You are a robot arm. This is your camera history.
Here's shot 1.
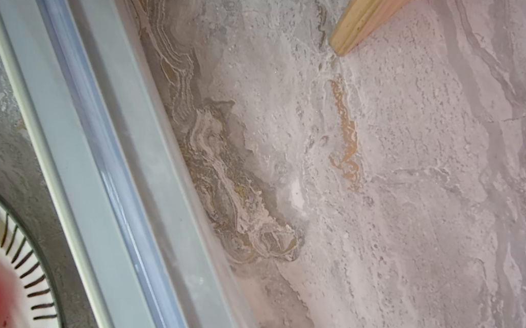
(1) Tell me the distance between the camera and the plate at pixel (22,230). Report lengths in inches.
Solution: Around 6.1 inches.
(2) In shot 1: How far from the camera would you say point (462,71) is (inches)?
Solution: Around 9.7 inches.
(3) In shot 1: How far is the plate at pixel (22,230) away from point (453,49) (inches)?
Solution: Around 11.1 inches.
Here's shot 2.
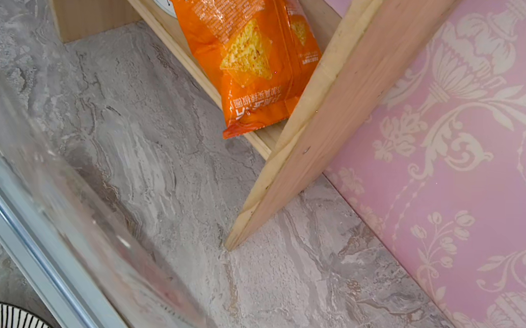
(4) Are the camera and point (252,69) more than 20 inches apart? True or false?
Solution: False.
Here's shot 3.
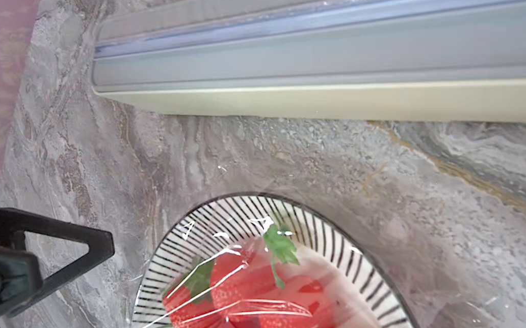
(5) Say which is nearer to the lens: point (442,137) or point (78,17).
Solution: Point (442,137).
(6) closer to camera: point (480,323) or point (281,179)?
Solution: Point (480,323).
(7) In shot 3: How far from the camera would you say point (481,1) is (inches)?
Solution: Around 4.4 inches.
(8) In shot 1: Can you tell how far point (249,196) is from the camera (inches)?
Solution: Around 8.3 inches.
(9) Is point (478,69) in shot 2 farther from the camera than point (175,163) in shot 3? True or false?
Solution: True.
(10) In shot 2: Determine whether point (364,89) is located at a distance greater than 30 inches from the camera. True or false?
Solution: False.
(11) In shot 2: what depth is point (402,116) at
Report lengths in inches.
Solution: Around 17.1 inches.
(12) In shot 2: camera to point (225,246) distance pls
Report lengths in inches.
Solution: Around 18.0 inches.
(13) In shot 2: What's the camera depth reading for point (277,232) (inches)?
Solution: Around 19.3 inches.
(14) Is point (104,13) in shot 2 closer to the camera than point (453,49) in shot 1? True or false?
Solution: False.
